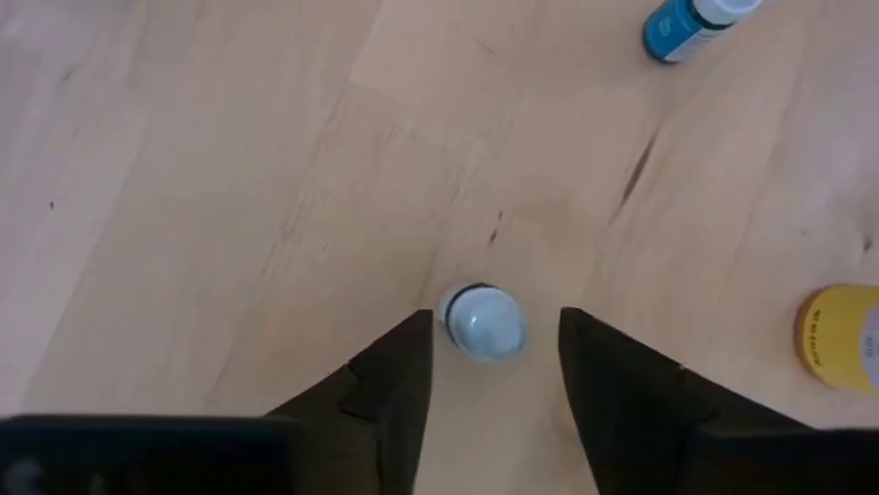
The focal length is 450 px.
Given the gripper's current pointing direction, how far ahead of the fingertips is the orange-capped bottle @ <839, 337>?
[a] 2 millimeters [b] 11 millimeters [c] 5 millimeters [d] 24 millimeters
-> [d]
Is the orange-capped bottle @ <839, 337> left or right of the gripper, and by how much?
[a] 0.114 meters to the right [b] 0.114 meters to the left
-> [a]
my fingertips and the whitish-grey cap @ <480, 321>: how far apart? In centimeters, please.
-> 0.9 centimeters
